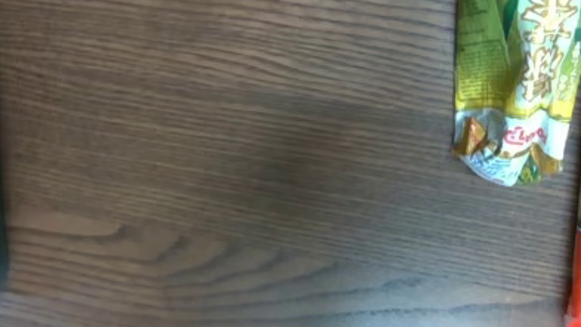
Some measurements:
The depth of the point at (169, 79) is 11.1 inches.
A straight line from the point at (61, 185) to the point at (108, 108) would be 2.4 inches long.
The distance of the point at (321, 196) from the point at (169, 79) is about 4.2 inches.
The straight-line distance between the point at (135, 138) and the point at (192, 256) is 3.1 inches.
Seen from the camera, of the point at (61, 185) and the point at (321, 196) the further one is the point at (61, 185).
In this image, the depth of the point at (459, 298) is roughly 10.3 inches.
